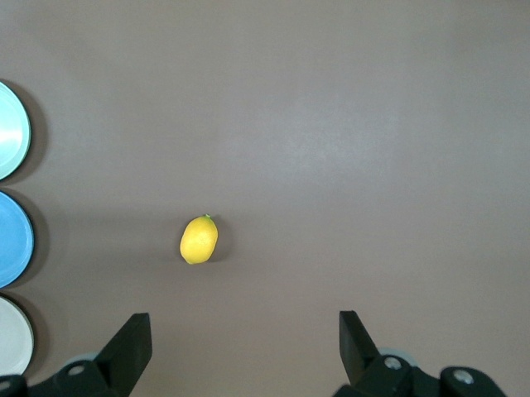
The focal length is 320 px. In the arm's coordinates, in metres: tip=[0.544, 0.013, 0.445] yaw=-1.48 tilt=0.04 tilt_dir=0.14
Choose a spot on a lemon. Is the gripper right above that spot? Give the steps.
Lemon: pixel (199, 237)
Where the gripper would land: (259, 214)
Gap right in the image ≈ -0.102 m
Gap up in the image ≈ -0.032 m
Image right, in the arm's axes = (cos(yaw), sin(yaw)) = (cos(-1.48), sin(-1.48)) = (0.091, -0.996)
Image up, in the arm's axes = (-sin(yaw), cos(yaw)) = (0.996, 0.091)
Move = gap right · image right + gap up · image up = -0.102 · (0.091, -0.996) + (-0.032) · (0.996, 0.091) = (-0.041, 0.099) m
Goal = tip + move = (0.544, 0.013) + (-0.041, 0.099) = (0.503, 0.112) m
Length of the move = √((-0.041)² + 0.099²) = 0.107 m
Lined up (within 0.02 m)? 0.107 ≥ 0.02, so no
